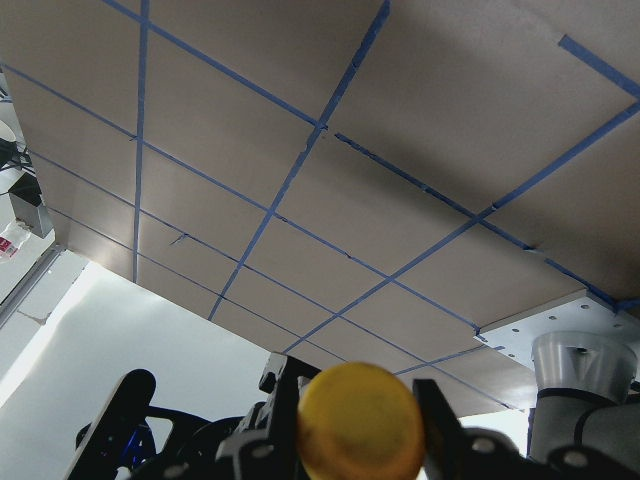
The spot at pixel (326, 413) lies at roughly 13.3 cm from the camera.
As for the spot at pixel (43, 242) and the spot at pixel (498, 51), the farther away is the spot at pixel (43, 242).
Looking through the camera, the spot at pixel (577, 32) is about 38.9 cm away.
Seen from the camera, the spot at pixel (109, 246) lies at a depth of 119.4 cm.
In camera coordinates, the spot at pixel (297, 431) has a depth of 13.4 cm.
Taking depth into account, the spot at pixel (326, 413) and the spot at pixel (43, 242) are 149.7 cm apart.
The range from the camera to the spot at pixel (430, 86) is 48.1 cm.
